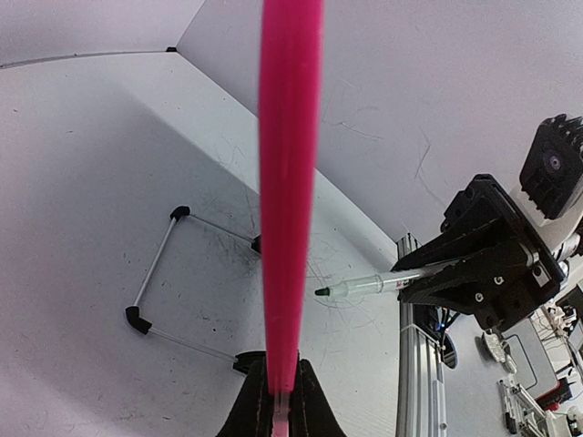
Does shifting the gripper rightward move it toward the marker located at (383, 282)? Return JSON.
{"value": true}

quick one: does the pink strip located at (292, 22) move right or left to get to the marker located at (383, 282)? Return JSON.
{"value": "right"}

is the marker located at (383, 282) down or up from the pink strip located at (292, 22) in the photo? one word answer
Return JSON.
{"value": "down"}

